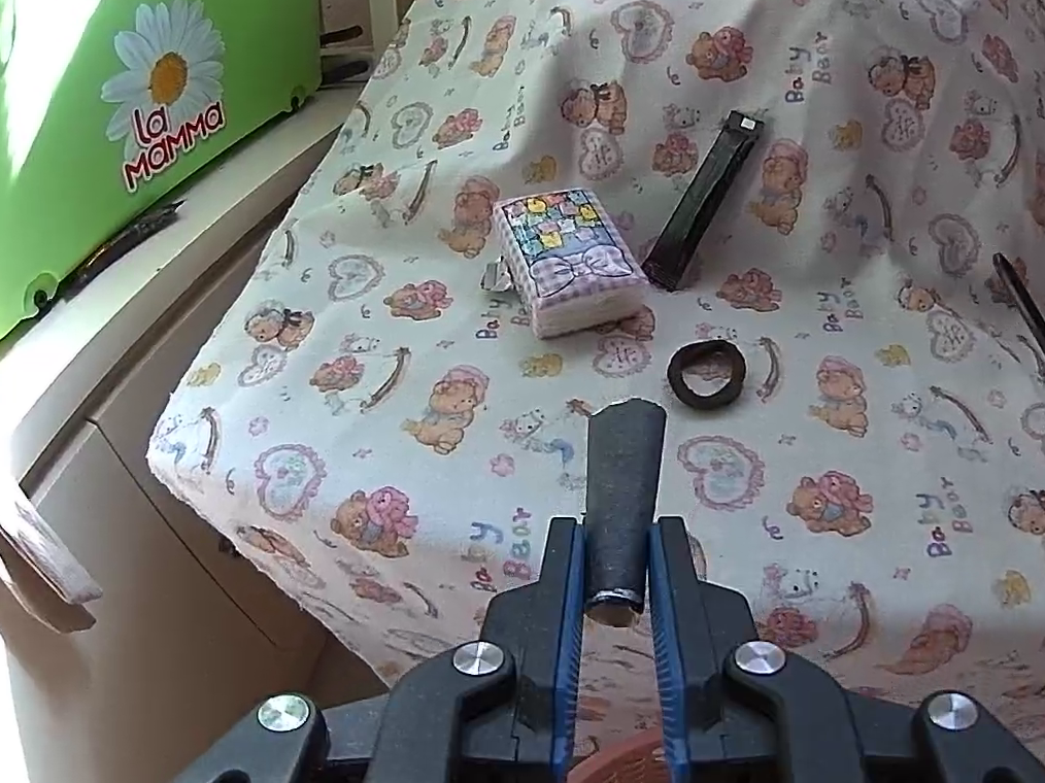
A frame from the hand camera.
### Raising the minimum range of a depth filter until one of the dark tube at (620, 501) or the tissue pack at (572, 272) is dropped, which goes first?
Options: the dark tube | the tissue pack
the dark tube

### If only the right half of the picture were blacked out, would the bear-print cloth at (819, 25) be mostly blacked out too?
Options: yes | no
yes

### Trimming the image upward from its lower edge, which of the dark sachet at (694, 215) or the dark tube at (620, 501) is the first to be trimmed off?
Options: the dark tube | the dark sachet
the dark tube

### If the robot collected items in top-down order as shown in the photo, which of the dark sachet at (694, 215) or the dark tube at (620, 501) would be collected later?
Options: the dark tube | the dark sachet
the dark tube

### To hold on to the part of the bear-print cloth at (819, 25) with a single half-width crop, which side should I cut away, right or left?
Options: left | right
left

